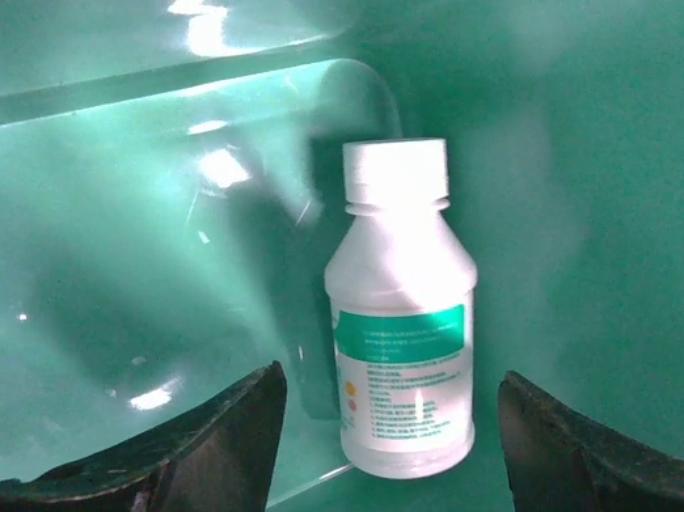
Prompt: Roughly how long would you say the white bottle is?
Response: 0.098 meters

